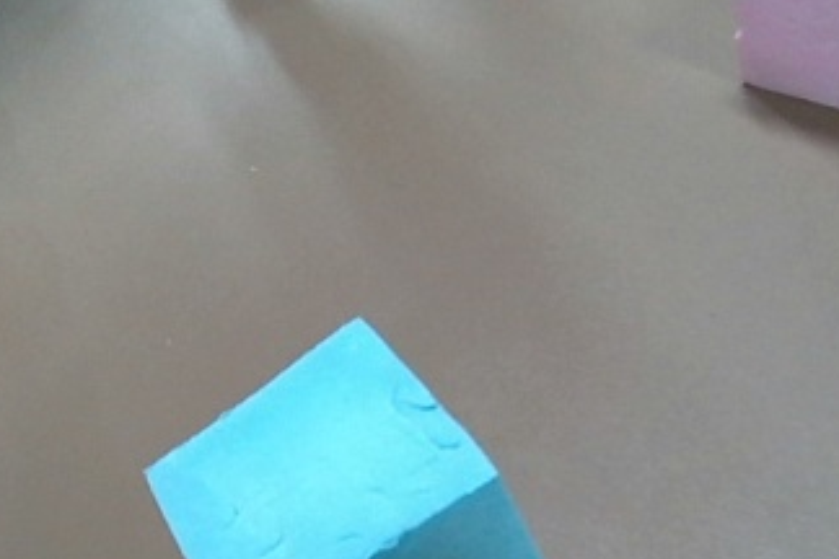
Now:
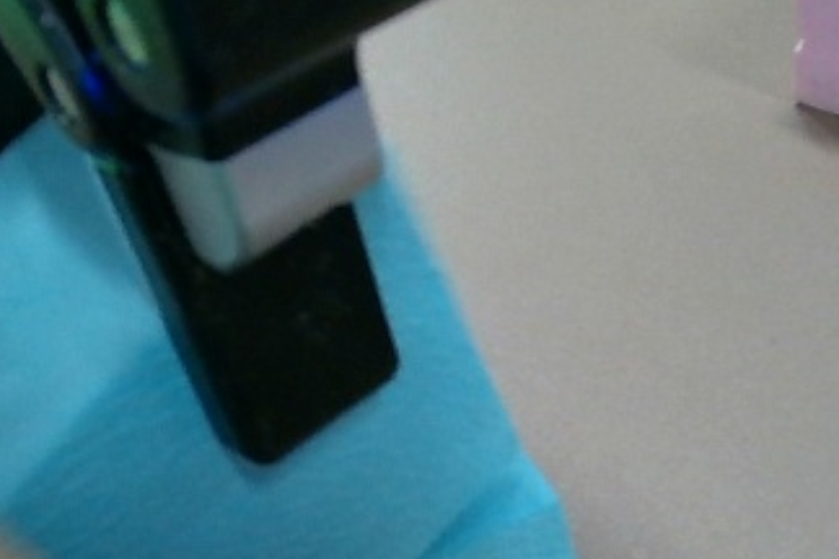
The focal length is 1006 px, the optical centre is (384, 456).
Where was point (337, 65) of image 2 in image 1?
moved
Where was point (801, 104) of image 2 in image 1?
[746, 84]
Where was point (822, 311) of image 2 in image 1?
[755, 285]
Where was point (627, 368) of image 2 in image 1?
[586, 347]
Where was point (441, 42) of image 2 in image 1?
[424, 38]
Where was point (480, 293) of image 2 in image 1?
[459, 284]
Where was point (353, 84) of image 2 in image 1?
moved
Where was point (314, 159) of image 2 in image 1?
moved
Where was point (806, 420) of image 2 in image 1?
[737, 387]
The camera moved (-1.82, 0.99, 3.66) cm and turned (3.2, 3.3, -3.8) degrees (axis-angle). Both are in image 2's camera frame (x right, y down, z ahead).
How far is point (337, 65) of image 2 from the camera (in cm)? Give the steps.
Same point in image 1: it moved, so can't triangulate
Depth by eye: about 8.5 cm
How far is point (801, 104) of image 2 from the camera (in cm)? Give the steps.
Same point in image 1: (746, 84)
Lens distortion: small
With the camera's turn undone = (746, 84) rotated by (-3.2, -3.3, 3.8) degrees = (697, 175)
Parallax in x = 697 - 801 = -104 px
Pixels from centre = 697 - 384 = 313 px
Depth = (focal length * move right - pixels from centre * move ahead) / parallax = (1006 * (-1.82) - 313 * 3.66) / (-104) = (-1830.92 - 1145.58) / (-104) = -2976.5 / (-104) = 28.6 cm
